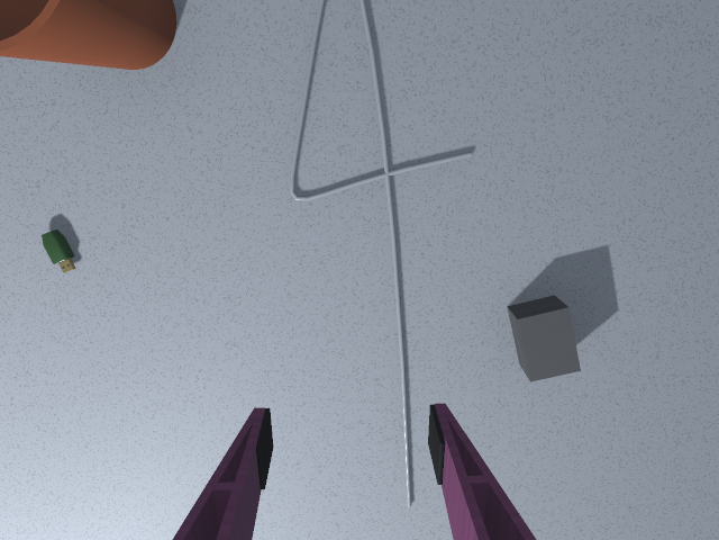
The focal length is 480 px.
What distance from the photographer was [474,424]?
1.019ft

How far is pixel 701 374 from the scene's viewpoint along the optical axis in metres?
0.29

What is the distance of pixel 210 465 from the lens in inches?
12.92

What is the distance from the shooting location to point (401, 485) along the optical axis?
324mm

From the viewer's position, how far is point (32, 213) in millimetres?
292

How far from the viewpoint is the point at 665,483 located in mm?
314

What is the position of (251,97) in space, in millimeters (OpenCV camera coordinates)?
(-61, -97, 269)

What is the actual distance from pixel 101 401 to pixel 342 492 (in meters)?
0.17

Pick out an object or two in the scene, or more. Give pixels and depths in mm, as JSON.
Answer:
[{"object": "block", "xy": [544, 338], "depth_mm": 270}, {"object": "plug", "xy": [58, 250], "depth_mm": 287}]

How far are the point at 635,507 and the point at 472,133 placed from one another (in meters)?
0.27

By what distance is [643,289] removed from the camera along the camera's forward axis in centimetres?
28.4

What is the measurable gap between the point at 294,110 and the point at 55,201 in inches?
6.16

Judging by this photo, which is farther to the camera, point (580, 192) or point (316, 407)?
point (316, 407)

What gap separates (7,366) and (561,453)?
371 mm

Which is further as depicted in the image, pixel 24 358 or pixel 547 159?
pixel 24 358

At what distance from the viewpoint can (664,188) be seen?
26.9 cm

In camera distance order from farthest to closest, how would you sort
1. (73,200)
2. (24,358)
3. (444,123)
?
(24,358) > (73,200) > (444,123)

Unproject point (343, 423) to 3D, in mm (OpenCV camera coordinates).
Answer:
(-11, 101, 315)
